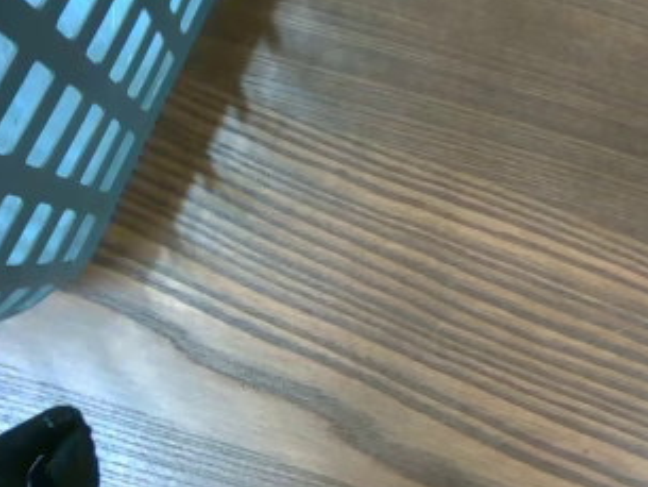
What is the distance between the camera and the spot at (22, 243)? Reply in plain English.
The estimated depth of the spot at (22, 243) from the camera is 25.1 cm.

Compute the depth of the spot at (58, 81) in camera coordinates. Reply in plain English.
Measured from the camera, the spot at (58, 81) is 21.8 cm away.

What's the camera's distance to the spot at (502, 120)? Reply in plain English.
The picture puts the spot at (502, 120) at a depth of 32.2 cm.

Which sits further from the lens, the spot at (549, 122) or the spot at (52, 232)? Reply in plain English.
Of the spot at (52, 232) and the spot at (549, 122), the one with the larger depth is the spot at (549, 122).

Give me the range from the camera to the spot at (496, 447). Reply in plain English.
In this image, the depth of the spot at (496, 447) is roughly 31.1 cm.

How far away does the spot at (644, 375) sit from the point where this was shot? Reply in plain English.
The spot at (644, 375) sits 30.7 cm from the camera.

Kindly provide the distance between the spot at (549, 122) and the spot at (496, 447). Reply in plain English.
The segment joining the spot at (549, 122) and the spot at (496, 447) has a length of 15.4 cm.

